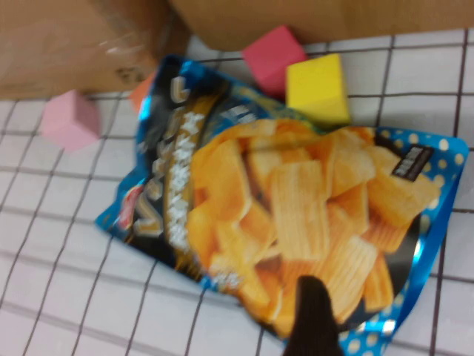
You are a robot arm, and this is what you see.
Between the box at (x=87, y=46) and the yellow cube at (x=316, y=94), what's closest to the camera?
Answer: the yellow cube
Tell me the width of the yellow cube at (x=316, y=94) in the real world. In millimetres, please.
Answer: roughly 37 millimetres
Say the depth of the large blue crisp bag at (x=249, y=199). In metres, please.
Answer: roughly 0.260 metres
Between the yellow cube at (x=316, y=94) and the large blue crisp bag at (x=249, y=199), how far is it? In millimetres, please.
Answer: roughly 85 millimetres
